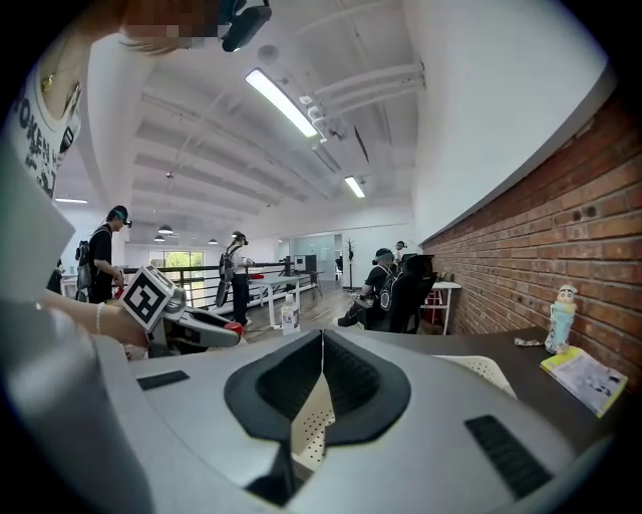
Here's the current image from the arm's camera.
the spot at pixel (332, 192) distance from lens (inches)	199
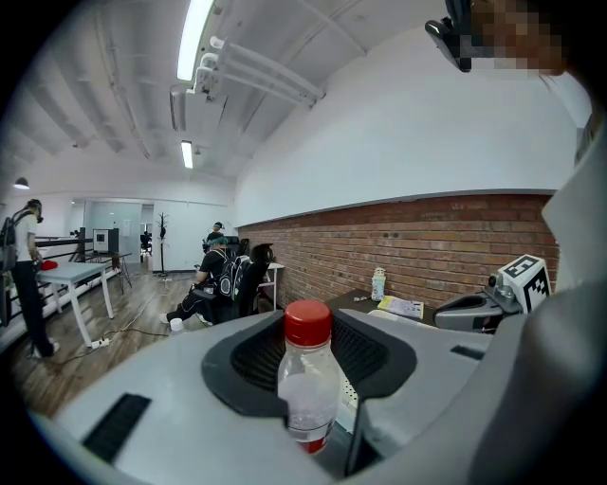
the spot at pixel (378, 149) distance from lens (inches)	33
